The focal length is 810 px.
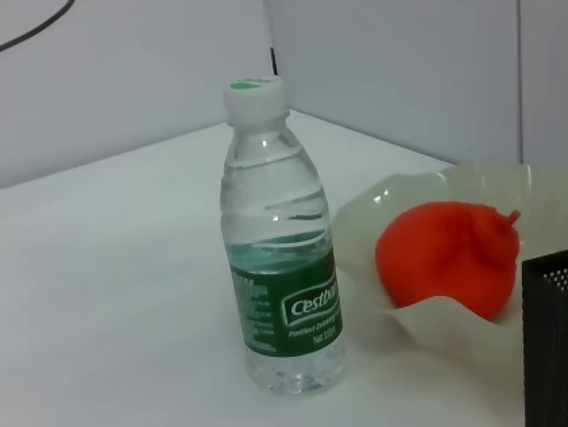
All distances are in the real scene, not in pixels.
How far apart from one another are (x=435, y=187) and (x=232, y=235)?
215 mm

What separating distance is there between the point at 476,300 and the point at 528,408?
0.396 feet

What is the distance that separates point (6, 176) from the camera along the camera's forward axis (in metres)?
0.907

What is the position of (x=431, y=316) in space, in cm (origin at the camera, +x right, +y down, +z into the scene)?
(8.0, 5.6, 44.5)

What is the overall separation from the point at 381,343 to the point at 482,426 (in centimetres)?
9.9

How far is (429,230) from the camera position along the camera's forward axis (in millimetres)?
501

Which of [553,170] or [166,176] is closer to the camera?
[553,170]

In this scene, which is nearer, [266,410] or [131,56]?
[266,410]

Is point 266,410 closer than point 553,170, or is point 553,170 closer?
point 266,410

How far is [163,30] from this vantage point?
3.072 ft

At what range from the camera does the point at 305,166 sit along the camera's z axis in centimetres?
43.9

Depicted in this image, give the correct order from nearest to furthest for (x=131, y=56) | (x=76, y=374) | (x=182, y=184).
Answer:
1. (x=76, y=374)
2. (x=182, y=184)
3. (x=131, y=56)

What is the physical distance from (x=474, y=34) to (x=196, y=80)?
38.4cm

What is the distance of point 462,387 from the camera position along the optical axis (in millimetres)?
463

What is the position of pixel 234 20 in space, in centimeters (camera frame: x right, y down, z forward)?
(-5.9, -22.7, 97.3)

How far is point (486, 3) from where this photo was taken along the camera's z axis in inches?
26.35

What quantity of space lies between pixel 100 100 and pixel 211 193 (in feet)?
0.720

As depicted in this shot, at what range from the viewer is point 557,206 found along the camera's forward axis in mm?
581

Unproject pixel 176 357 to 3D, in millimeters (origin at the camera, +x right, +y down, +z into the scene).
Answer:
(-71, 95, 534)

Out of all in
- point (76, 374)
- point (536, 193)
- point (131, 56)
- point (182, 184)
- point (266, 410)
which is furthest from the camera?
point (131, 56)

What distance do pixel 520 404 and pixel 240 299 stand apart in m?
0.162

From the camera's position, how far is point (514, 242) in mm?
505

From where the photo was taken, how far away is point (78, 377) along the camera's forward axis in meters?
0.527
